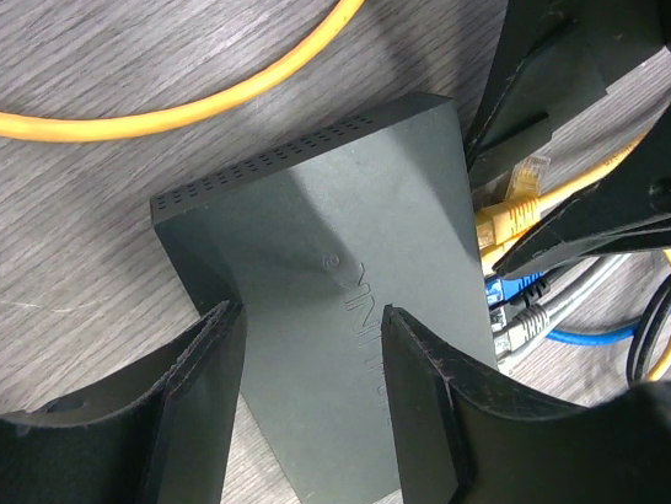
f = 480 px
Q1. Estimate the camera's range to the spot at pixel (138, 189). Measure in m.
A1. 0.151 meters

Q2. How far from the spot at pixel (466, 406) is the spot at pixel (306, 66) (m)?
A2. 0.122 meters

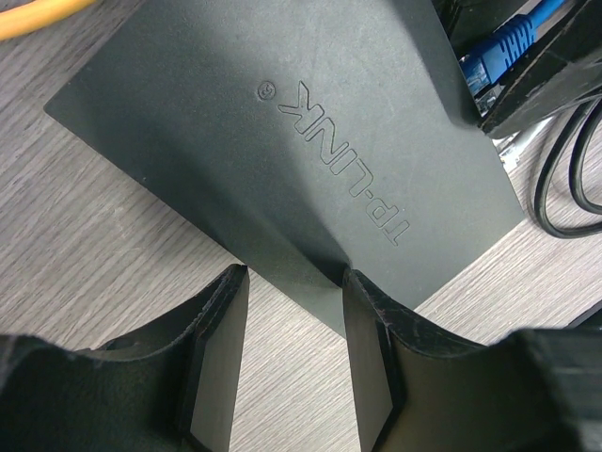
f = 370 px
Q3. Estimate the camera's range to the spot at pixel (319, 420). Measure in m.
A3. 0.244 meters

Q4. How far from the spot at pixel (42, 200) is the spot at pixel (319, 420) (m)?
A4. 0.208 meters

